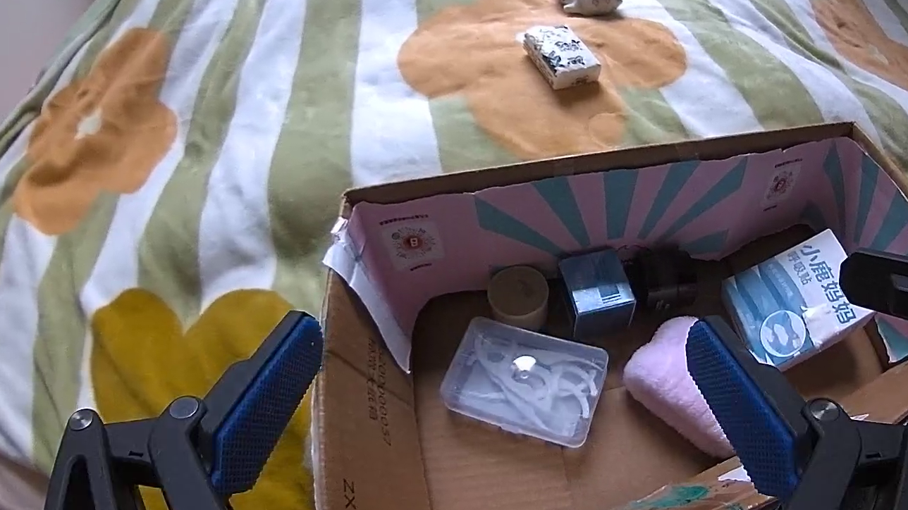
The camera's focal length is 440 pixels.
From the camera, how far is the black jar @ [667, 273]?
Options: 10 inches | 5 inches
10 inches
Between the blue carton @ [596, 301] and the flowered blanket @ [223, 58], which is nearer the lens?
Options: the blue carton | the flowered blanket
the blue carton
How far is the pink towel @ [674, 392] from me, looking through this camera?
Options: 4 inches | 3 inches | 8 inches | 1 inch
8 inches
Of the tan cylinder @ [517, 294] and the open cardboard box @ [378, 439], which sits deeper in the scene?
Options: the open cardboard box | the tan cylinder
the tan cylinder
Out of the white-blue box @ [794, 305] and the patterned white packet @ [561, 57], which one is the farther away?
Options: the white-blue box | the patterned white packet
the patterned white packet
